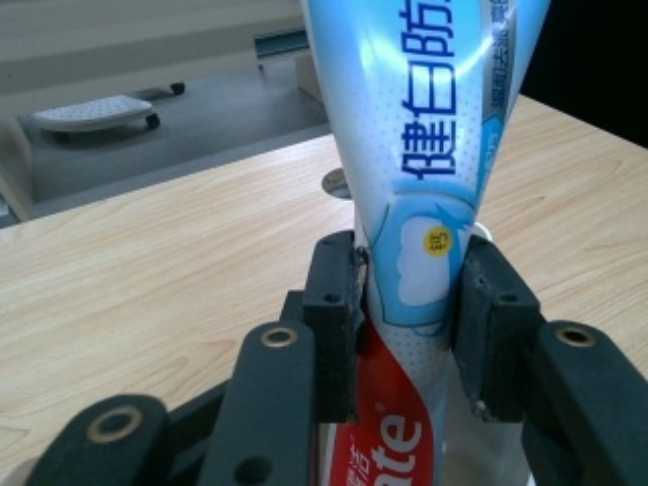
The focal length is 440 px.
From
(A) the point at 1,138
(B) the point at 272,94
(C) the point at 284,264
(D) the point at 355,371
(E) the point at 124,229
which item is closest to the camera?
(D) the point at 355,371

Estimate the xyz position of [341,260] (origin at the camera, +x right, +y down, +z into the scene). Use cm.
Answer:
(0.4, 0.4, 9.2)

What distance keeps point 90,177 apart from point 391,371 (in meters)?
1.785

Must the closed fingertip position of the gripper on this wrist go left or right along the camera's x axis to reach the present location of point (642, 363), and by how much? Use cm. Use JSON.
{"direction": "right", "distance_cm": 14.4}

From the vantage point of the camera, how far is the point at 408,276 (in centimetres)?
8.4

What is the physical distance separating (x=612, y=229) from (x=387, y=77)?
0.286 metres

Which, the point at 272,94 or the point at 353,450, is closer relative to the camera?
the point at 353,450

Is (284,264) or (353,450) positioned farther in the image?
(284,264)

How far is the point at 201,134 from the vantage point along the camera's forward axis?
183.4cm

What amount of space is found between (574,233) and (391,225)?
263 mm

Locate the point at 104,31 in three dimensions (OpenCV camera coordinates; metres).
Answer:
(-0.590, -0.571, 1.224)

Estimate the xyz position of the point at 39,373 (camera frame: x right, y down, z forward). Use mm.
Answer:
(-147, 68, 237)

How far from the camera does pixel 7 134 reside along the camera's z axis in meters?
1.538

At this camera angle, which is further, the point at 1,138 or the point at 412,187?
the point at 1,138

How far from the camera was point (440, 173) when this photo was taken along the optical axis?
0.080 metres

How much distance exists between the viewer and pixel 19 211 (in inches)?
54.05

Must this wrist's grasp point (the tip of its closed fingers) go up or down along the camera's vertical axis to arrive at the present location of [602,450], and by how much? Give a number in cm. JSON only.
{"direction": "down", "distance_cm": 1.7}

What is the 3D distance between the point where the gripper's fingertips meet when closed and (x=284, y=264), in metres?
0.183

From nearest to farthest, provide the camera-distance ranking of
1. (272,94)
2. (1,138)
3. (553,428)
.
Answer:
(553,428), (1,138), (272,94)

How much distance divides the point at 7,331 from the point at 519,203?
1.121ft

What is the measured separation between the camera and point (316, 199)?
1.133 feet

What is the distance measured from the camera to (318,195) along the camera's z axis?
1.149 ft

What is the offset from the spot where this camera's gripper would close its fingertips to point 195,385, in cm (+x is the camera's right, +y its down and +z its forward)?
(-8.2, 6.4, 11.2)

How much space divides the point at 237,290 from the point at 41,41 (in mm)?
1251

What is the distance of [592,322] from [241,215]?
242 millimetres

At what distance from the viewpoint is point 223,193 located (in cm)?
35.8

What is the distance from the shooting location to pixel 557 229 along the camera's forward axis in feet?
0.967
